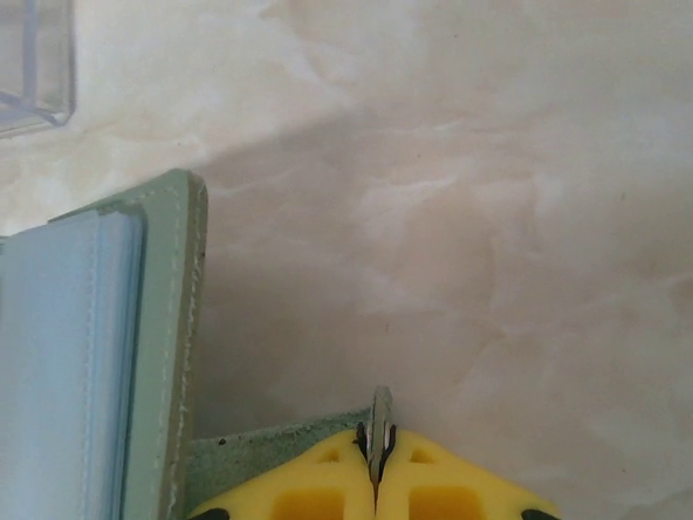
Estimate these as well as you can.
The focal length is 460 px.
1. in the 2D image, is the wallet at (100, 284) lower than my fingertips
No
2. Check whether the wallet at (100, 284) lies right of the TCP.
No
